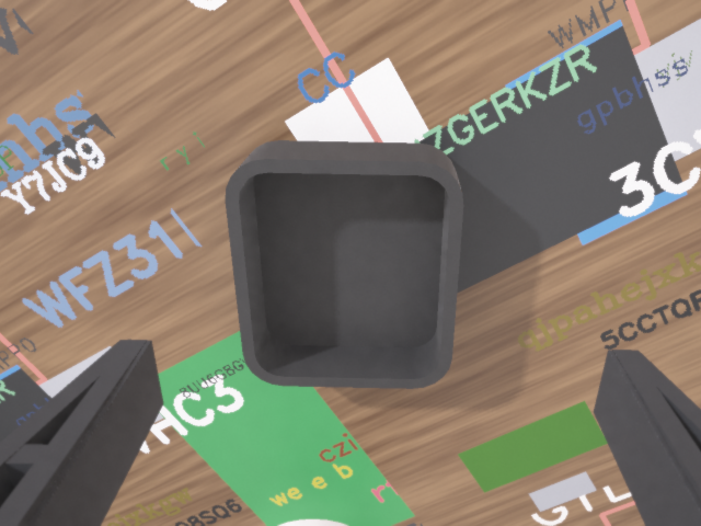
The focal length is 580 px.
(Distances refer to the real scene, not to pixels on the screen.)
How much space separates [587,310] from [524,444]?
8.7 centimetres

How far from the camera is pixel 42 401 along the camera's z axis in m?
0.319

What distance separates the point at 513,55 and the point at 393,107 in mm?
51

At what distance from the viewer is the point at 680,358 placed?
0.279 metres

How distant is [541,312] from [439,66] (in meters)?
0.125

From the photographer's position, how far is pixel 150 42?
23.4 centimetres

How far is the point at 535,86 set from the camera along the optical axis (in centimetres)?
22.9

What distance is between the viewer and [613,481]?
1.041ft

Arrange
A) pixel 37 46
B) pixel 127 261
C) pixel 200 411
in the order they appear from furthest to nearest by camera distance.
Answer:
pixel 200 411, pixel 127 261, pixel 37 46

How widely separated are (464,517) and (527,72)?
0.820ft

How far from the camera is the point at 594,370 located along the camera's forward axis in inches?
11.26

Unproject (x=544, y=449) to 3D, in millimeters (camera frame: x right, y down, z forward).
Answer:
(106, 102, 311)

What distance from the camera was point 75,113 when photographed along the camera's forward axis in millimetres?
249

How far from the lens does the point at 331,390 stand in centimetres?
30.3

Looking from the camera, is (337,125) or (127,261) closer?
(337,125)

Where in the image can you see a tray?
[346, 262]

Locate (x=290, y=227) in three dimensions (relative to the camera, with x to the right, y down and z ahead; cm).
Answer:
(-2.6, -1.6, 26.1)
